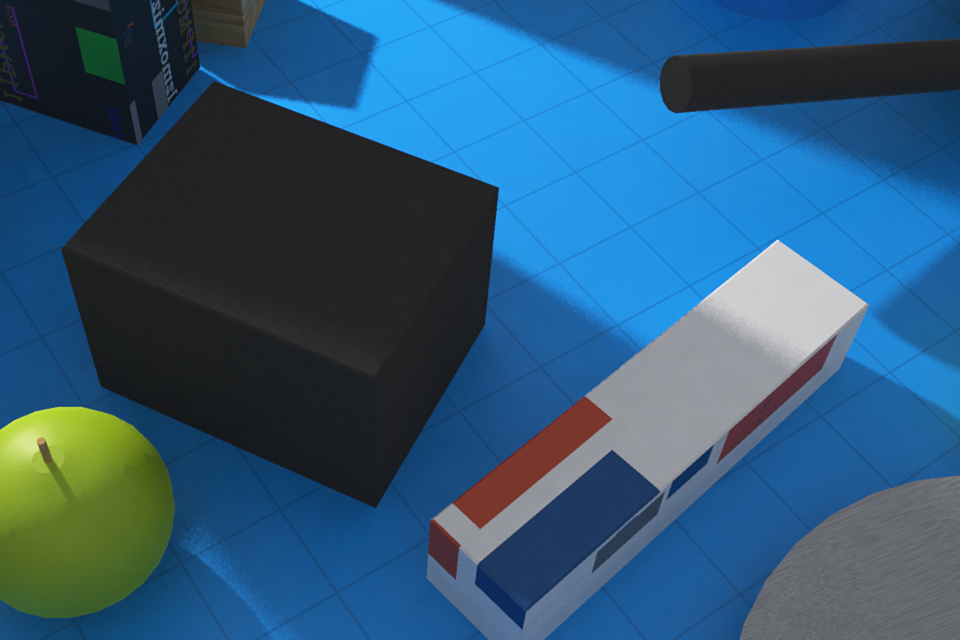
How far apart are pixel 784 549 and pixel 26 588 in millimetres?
248

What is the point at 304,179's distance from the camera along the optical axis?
438 millimetres

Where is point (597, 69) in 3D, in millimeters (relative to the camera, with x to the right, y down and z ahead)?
(54, -116, 600)

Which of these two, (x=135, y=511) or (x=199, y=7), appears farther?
(x=199, y=7)

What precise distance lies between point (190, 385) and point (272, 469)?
0.04 metres

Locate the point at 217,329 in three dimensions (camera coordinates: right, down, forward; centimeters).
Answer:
(-8.2, 0.3, 40.8)

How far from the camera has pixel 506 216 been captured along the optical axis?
1.769 ft

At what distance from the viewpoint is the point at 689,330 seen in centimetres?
45.5

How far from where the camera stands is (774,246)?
0.48 m

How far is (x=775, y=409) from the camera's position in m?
0.46

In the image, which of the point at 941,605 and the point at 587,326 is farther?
the point at 587,326

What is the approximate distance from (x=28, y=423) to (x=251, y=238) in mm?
90

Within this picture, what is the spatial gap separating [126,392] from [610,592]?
0.19 metres

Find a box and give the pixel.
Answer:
[640,448]

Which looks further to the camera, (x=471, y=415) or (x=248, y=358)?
(x=471, y=415)

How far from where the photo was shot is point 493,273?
51.9 cm

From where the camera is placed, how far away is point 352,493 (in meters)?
0.45

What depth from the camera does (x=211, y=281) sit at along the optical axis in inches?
16.08
